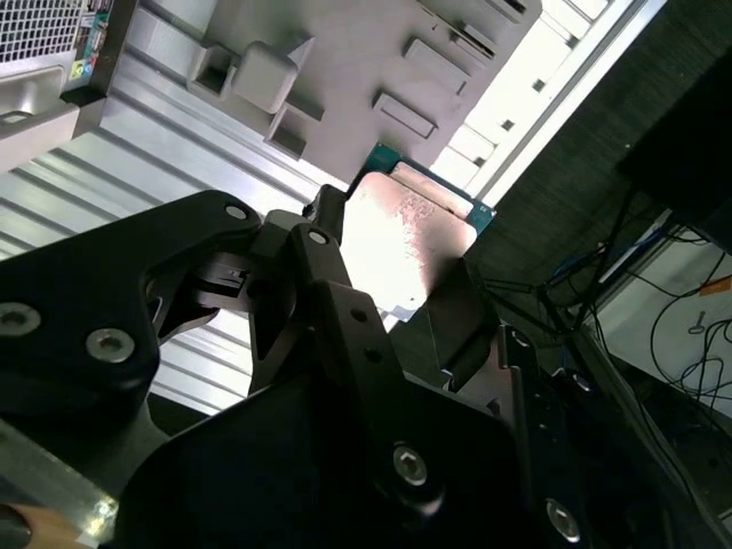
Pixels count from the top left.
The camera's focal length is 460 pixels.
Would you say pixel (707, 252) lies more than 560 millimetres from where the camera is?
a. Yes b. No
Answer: a
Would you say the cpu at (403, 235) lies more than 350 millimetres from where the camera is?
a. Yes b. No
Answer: b
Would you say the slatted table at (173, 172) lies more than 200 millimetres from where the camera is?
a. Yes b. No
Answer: a
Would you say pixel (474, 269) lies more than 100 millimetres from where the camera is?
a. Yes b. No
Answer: a
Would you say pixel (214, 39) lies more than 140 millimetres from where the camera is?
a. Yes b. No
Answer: a
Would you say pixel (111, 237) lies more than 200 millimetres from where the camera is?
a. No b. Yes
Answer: a
